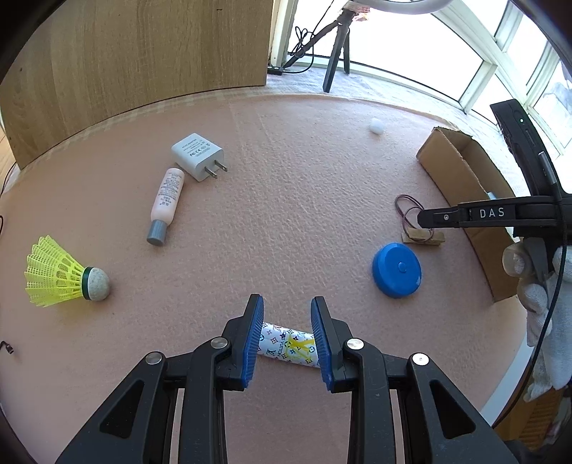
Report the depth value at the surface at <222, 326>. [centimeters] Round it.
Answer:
14 centimetres
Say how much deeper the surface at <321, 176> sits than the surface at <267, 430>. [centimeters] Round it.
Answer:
11 centimetres
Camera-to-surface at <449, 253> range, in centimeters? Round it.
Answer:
21 centimetres
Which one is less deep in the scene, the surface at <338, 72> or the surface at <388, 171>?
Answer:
the surface at <388, 171>
